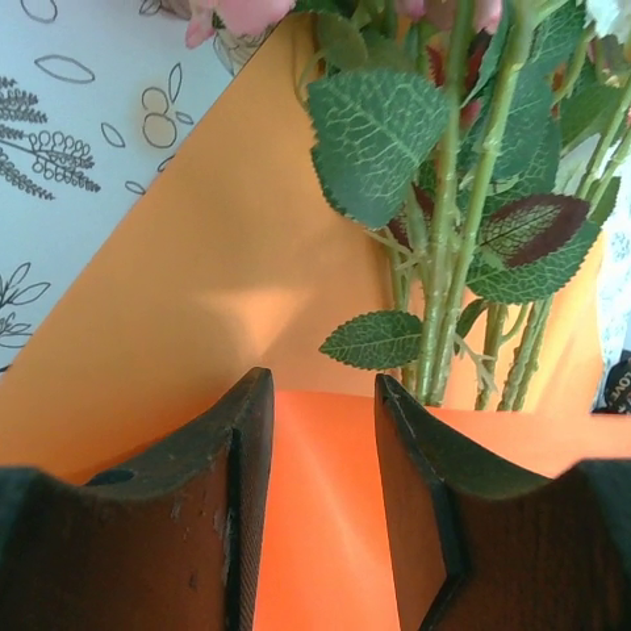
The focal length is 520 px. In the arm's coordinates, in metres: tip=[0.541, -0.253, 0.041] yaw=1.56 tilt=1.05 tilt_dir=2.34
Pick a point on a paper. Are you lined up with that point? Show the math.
Paper: pixel (47, 108)
Going straight down, the gripper lands at: (267, 366)
Error right in the picture ≈ -0.062 m
Error up in the picture ≈ 0.068 m
Picture right, in the arm's axes = (cos(yaw), sin(yaw)) = (cos(1.56), sin(1.56)) = (0.011, 1.000)
Picture up, in the arm's axes = (-sin(yaw), cos(yaw)) = (-1.000, 0.011)
Move = error right × picture right + error up × picture up = -0.062 × (0.011, 1.000) + 0.068 × (-1.000, 0.011) = (-0.069, -0.061) m
New position = tip + move = (0.541, -0.253) + (-0.069, -0.061) = (0.472, -0.314) m
Distance to move = √((-0.069)² + (-0.061)²) = 0.092 m
Lined up (within 0.02 m)? 0.092 ≥ 0.02, so no
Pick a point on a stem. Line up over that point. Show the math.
Stem: pixel (521, 36)
Going straight down, the gripper lands at: (267, 366)
Error right in the picture ≈ 0.014 m
Error up in the picture ≈ 0.086 m
Picture right, in the arm's axes = (cos(yaw), sin(yaw)) = (cos(1.56), sin(1.56)) = (0.011, 1.000)
Picture up, in the arm's axes = (-sin(yaw), cos(yaw)) = (-1.000, 0.011)
Move = error right × picture right + error up × picture up = 0.014 × (0.011, 1.000) + 0.086 × (-1.000, 0.011) = (-0.086, 0.015) m
New position = tip + move = (0.541, -0.253) + (-0.086, 0.015) = (0.455, -0.238) m
Distance to move = √((-0.086)² + 0.015²) = 0.087 m
Already lined up (within 0.02 m)? 0.087 ≥ 0.02, so no
